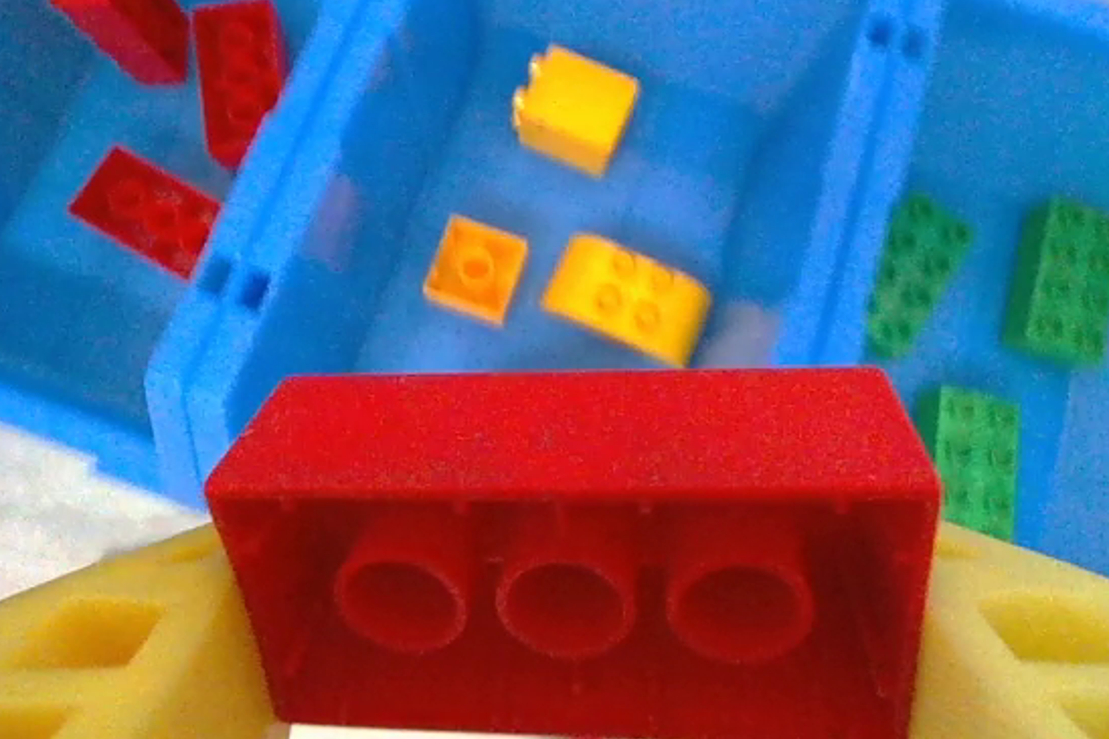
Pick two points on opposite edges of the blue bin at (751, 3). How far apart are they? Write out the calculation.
Real size ≈ 15.1 cm
Edges: (310, 124), (827, 296)
Size in the image = √((827 − 310)² + (296 − 124)²) = 545 px
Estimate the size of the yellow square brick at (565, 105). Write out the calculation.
Real size ≈ 4.4 cm
Edges: (521, 87), (623, 130)
Size in the image = √((623 − 521)² + (130 − 87)²) = 111 px
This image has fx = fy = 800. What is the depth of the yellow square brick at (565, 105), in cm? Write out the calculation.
Distance from the camera = focal length × real size / size in the image = 800 × 4.4 / 111 = 31.7 cm
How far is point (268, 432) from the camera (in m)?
0.08
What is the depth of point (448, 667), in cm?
7.9
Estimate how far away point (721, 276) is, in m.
0.32
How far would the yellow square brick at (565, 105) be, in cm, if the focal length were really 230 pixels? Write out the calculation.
Distance from the camera = focal length × real size / size in the image = 230 × 4.4 / 111 = 9.1 cm
